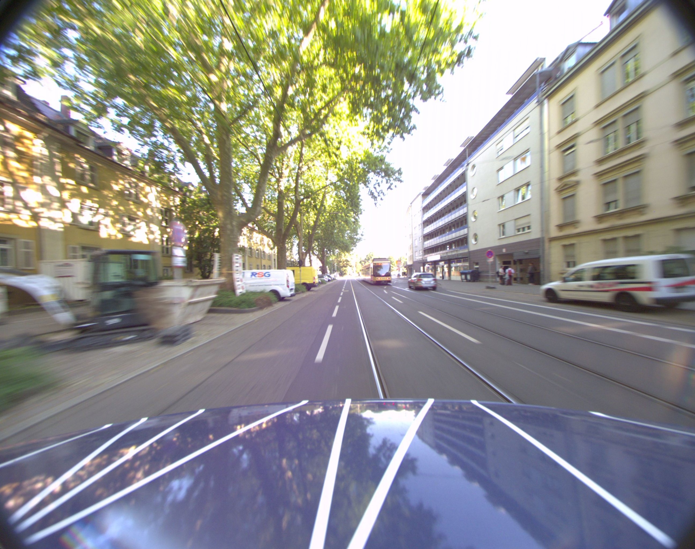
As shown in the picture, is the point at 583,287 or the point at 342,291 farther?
the point at 342,291

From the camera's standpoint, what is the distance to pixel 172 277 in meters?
5.81

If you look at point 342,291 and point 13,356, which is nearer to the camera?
point 13,356

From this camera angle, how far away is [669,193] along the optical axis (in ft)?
38.2

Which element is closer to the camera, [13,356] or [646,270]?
[13,356]

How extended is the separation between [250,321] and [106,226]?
56.3 feet

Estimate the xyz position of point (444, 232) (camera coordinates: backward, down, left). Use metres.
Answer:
(-43.83, -7.97, -17.11)

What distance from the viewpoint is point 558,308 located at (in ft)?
31.1

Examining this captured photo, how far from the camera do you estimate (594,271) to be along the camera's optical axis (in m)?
9.01

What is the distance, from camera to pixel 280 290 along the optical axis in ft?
48.1

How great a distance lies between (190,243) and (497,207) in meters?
33.1

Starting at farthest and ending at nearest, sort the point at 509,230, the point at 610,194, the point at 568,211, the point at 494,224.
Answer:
the point at 494,224, the point at 509,230, the point at 568,211, the point at 610,194

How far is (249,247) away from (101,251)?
25904 millimetres

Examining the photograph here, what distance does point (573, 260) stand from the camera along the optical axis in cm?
1701

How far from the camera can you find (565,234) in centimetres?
1719

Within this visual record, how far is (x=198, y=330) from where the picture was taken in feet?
25.8

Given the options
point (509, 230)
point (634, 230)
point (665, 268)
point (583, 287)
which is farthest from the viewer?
point (509, 230)

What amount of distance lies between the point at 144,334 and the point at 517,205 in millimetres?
26935

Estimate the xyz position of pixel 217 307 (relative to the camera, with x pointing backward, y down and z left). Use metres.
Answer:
(-10.82, 1.36, 5.83)

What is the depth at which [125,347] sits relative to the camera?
576cm

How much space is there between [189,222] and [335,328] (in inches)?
1076

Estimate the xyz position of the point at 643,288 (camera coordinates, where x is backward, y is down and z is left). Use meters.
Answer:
(-7.38, 0.34, -8.90)

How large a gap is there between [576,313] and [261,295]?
13343 mm
